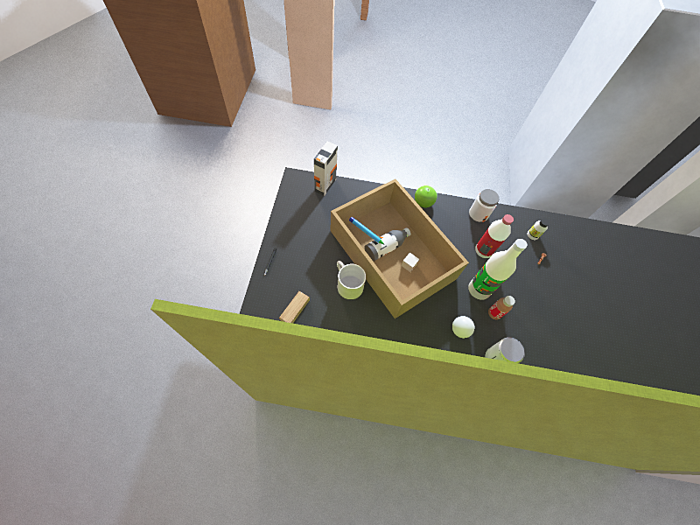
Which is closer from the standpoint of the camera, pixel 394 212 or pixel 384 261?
pixel 384 261

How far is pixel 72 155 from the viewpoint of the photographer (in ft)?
7.41

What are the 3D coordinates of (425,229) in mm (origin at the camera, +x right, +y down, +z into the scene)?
(252, -109, 1280)

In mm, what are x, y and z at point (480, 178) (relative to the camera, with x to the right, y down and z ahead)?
(808, -522, 2371)

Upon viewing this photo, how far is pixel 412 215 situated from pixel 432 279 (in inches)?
8.97

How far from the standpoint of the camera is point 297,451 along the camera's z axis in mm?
1622

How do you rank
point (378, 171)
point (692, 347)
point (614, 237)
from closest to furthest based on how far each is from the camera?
1. point (692, 347)
2. point (614, 237)
3. point (378, 171)

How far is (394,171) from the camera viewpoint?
235.1cm

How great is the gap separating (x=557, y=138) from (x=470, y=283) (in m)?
1.06

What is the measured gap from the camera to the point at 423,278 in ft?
4.17

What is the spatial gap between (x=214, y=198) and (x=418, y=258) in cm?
137.7

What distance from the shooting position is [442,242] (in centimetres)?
123.1

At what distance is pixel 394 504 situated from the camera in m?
1.56

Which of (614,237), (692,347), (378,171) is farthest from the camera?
(378,171)

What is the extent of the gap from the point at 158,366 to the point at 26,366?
57.3 cm

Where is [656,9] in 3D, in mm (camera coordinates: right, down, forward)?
(1025, -847, 1283)

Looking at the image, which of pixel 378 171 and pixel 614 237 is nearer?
pixel 614 237

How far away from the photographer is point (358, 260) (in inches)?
48.62

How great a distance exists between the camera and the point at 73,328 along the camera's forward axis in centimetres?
179.9

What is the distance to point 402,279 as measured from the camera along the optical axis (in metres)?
1.27

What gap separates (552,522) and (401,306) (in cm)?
123.5

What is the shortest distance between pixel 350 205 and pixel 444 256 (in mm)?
351
